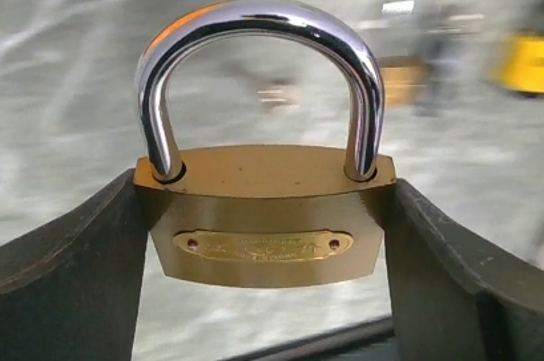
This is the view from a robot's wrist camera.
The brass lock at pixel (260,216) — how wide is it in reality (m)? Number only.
0.055

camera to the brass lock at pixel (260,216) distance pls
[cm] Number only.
13.1

